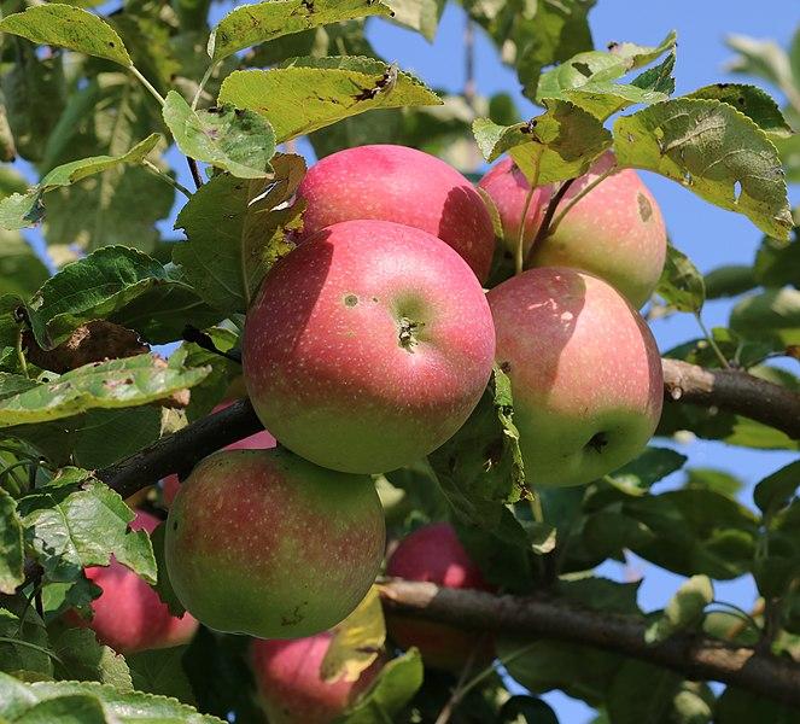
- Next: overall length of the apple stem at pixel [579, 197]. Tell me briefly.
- Approximately 3.2 centimeters.
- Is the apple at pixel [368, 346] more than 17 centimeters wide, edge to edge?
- No
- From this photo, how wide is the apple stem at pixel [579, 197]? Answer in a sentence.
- That'd be about 0.2 centimeters.
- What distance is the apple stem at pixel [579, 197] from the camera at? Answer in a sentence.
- It's roughly 64.1 centimeters from the lens.
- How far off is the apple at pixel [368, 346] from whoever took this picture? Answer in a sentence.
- It's 55.5 centimeters away.
